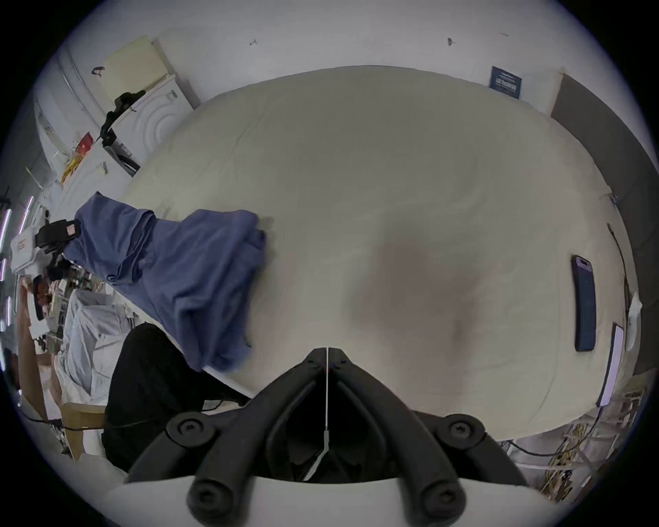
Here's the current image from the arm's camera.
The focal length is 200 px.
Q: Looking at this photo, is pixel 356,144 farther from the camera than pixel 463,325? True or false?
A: True
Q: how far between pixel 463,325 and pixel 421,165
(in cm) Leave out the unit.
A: 22.2
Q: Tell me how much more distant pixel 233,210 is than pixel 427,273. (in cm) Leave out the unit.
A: 8.6
